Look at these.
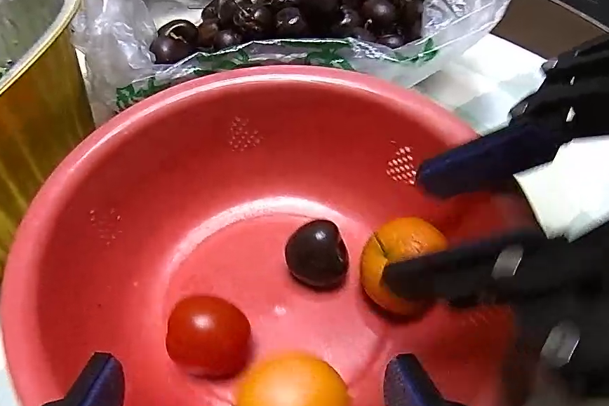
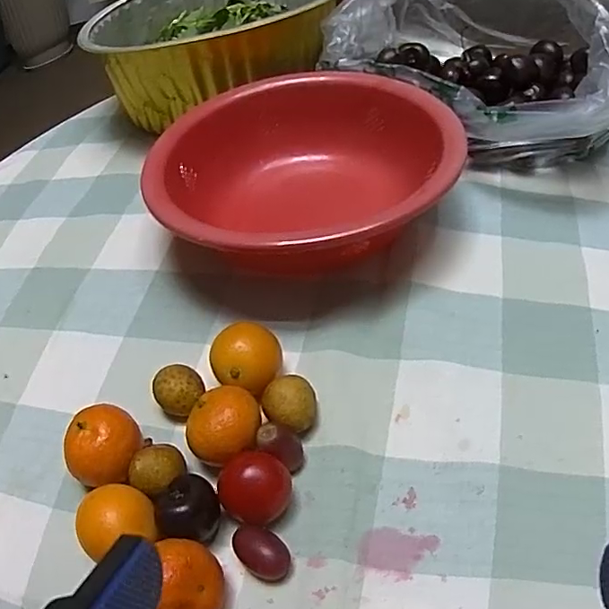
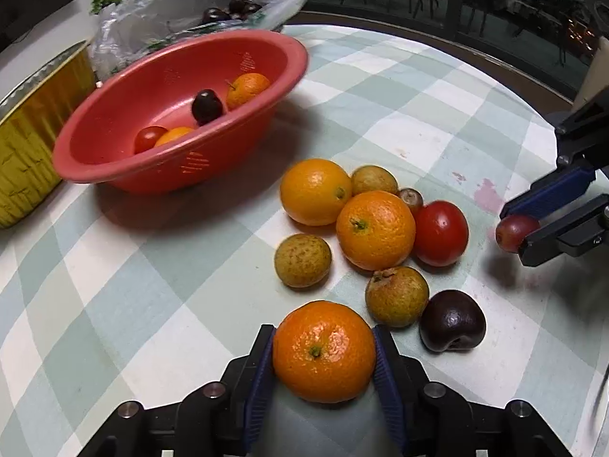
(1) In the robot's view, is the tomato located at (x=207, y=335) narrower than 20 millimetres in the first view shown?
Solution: nope
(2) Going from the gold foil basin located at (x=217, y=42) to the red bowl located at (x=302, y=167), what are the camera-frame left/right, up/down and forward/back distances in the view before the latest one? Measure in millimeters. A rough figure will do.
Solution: right: 62 millimetres, down: 91 millimetres and forward: 45 millimetres
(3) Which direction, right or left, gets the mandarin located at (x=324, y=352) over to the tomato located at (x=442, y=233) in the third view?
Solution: right
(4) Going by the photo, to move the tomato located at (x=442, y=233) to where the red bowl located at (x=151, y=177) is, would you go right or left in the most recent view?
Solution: left
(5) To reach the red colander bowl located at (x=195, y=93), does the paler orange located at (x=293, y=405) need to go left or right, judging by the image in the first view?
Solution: left
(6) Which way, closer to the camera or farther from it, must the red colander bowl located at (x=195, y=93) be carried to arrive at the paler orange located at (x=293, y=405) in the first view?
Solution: closer
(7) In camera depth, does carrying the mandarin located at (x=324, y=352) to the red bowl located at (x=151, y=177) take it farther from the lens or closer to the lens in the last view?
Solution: farther
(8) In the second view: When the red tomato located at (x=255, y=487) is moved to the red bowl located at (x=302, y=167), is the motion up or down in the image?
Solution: up
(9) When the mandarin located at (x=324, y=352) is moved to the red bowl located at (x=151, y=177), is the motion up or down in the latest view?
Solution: up
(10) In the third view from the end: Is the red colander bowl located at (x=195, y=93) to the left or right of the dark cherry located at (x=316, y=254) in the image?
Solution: left
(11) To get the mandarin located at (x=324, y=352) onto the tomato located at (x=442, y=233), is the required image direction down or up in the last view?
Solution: up
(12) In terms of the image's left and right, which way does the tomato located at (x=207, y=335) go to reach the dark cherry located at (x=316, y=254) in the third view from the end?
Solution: right
